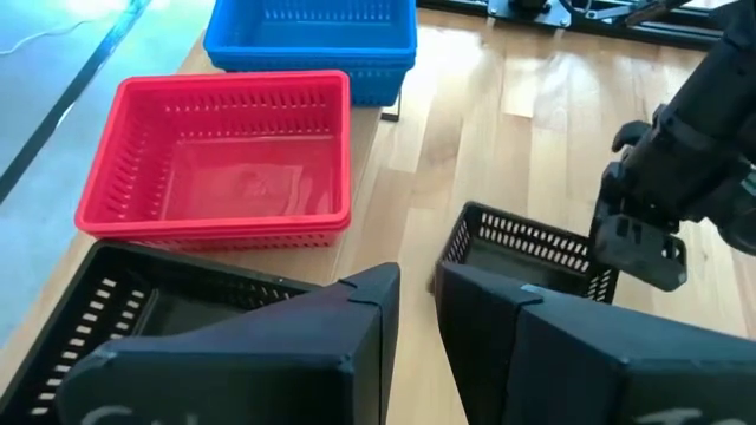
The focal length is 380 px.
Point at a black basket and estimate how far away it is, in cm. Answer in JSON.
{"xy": [500, 242], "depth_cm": 45.1}
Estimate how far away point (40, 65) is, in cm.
162.2
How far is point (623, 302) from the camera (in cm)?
43.2
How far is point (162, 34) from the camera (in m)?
1.76
